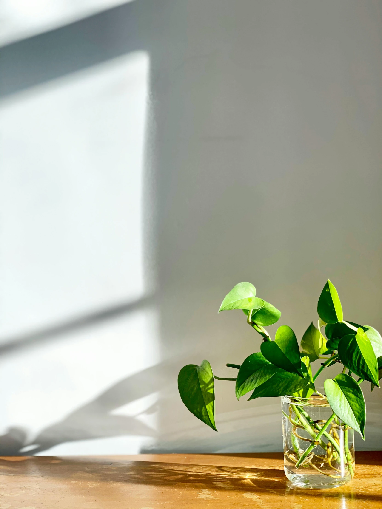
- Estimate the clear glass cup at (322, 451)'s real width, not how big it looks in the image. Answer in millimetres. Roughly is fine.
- approx. 79 mm
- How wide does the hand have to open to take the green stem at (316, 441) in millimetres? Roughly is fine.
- approx. 6 mm
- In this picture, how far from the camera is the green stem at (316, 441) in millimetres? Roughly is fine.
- approx. 720 mm
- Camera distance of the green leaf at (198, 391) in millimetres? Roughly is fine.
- approx. 729 mm
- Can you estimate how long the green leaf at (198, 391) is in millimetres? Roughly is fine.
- approx. 76 mm
